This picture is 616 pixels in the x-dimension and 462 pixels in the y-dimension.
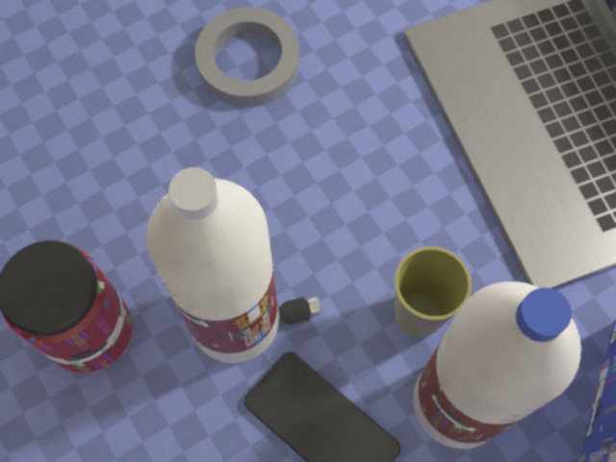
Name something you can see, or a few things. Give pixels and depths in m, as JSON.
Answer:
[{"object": "jar", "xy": [64, 306], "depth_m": 0.668}, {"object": "bottle", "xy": [497, 364], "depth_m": 0.535}]

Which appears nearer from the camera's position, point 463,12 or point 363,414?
point 363,414

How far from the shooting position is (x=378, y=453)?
2.490 ft

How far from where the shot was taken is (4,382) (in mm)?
792

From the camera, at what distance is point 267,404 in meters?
0.78

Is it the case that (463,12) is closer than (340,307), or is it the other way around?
(340,307)

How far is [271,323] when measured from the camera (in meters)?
0.76

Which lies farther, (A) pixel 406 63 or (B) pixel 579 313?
(A) pixel 406 63

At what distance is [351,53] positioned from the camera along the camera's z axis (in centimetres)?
92.6

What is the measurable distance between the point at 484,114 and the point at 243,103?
25.9 centimetres

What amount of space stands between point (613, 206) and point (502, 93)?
167mm

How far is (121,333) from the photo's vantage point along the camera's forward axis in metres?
0.77

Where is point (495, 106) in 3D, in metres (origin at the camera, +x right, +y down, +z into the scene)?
(0.201, -0.134, 0.887)

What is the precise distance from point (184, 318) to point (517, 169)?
0.39 meters

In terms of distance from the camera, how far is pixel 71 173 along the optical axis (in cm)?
87.3

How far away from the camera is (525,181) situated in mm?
855

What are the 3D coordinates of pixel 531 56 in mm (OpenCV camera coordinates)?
(246, -192, 909)

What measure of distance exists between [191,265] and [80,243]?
1.040 feet
